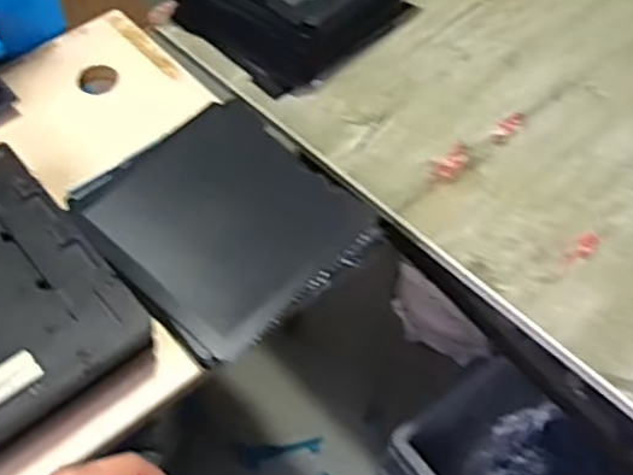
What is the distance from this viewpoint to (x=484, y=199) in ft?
2.96

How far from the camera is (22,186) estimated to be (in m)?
0.70

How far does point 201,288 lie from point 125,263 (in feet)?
0.26

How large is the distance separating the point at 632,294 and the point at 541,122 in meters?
0.24

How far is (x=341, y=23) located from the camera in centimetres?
95.2

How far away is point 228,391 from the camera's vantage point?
1.41m

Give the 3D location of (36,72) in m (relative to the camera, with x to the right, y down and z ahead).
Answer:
(-0.337, -0.198, 0.867)

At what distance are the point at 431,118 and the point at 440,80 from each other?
7.0 cm

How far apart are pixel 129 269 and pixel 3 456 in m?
0.20

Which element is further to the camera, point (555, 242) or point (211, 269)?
point (555, 242)

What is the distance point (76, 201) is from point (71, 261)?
0.10 metres

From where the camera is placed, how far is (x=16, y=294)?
0.65 meters

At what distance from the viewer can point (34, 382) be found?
1.985ft

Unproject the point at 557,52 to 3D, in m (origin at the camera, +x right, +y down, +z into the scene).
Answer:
(0.313, -0.247, 1.063)

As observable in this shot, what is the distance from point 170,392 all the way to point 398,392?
0.81m

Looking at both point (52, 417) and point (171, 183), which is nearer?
point (52, 417)

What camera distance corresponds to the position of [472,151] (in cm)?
94.6

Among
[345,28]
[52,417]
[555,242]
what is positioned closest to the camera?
[52,417]

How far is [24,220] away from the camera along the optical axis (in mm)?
682

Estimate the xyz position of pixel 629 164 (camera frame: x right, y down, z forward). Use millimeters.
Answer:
(359, -87, 954)

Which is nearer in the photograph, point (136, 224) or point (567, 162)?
point (136, 224)

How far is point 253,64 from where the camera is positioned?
0.98 metres

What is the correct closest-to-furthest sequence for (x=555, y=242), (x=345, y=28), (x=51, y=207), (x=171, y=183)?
(x=51, y=207), (x=171, y=183), (x=555, y=242), (x=345, y=28)
